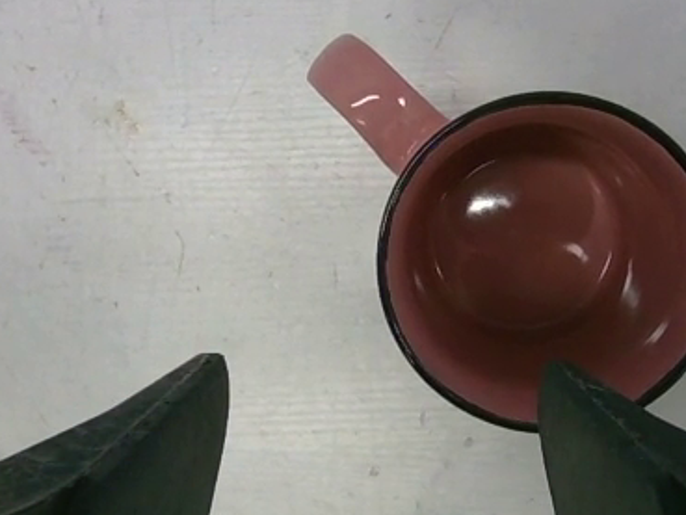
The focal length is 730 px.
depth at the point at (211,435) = 5 inches
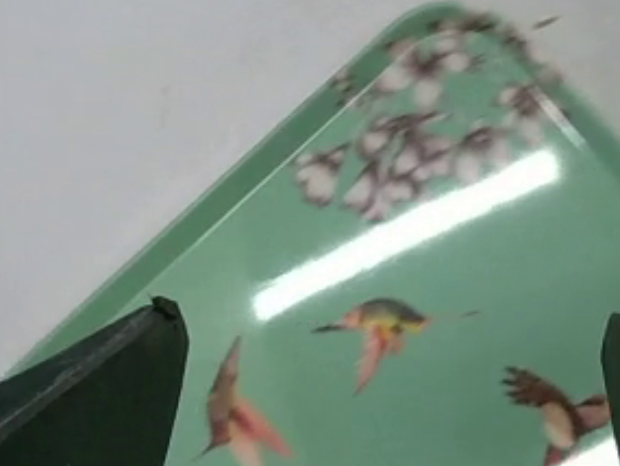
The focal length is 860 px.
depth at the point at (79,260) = 18 inches
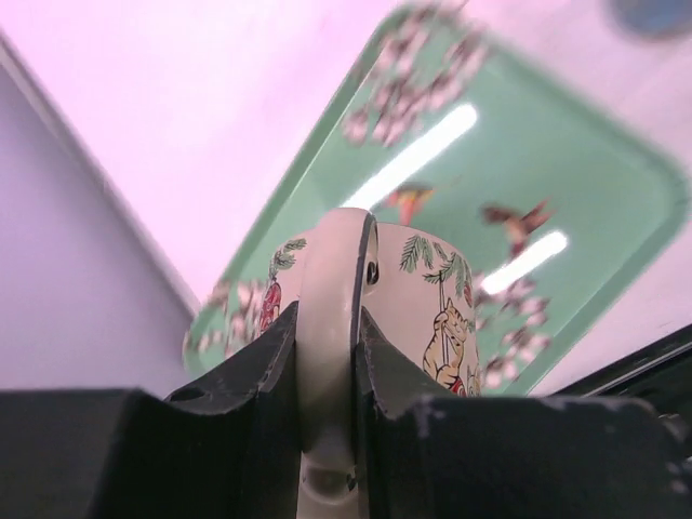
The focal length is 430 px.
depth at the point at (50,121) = 19 inches
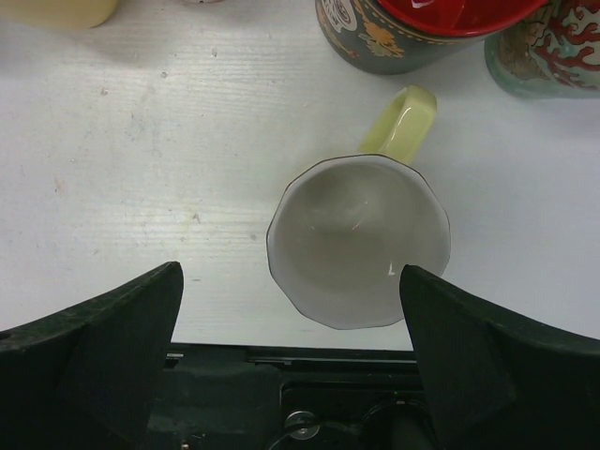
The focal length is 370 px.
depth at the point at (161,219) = 11 inches
